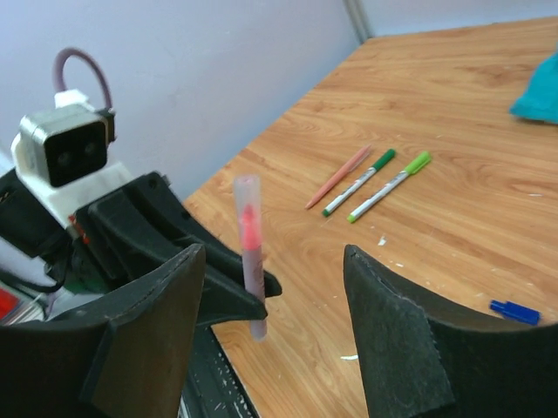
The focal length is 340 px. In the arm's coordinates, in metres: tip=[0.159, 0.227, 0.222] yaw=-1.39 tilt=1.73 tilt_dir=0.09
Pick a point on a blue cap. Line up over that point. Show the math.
Blue cap: pixel (512, 311)
Spot straight below the gripper: (399, 415)
Gap right in the image ≈ 0.112 m
Gap up in the image ≈ 0.053 m
Image right, in the arm's axes = (cos(yaw), sin(yaw)) = (cos(-1.39), sin(-1.39)) = (0.180, -0.984)
Image up, in the arm's axes = (-sin(yaw), cos(yaw)) = (0.984, 0.180)
Move = gap right × image right + gap up × image up = 0.112 × (0.180, -0.984) + 0.053 × (0.984, 0.180) = (0.072, -0.101) m
New position = tip + move = (0.159, 0.227) + (0.072, -0.101) = (0.231, 0.126) m
Distance to move = √(0.072² + (-0.101)²) = 0.124 m
Already lined up (within 0.02 m)? 0.124 ≥ 0.02, so no
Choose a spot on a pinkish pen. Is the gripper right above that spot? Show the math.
Pinkish pen: pixel (247, 185)
Spot straight below the gripper: (399, 415)
Gap right in the image ≈ 0.001 m
Gap up in the image ≈ 0.028 m
Image right, in the arm's axes = (cos(yaw), sin(yaw)) = (cos(-1.39), sin(-1.39)) = (0.180, -0.984)
Image up, in the arm's axes = (-sin(yaw), cos(yaw)) = (0.984, 0.180)
Move = gap right × image right + gap up × image up = 0.001 × (0.180, -0.984) + 0.028 × (0.984, 0.180) = (0.028, 0.004) m
New position = tip + move = (0.159, 0.227) + (0.028, 0.004) = (0.187, 0.231) m
Distance to move = √(0.028² + 0.004²) = 0.028 m
Lined up (within 0.02 m)? 0.028 ≥ 0.02, so no
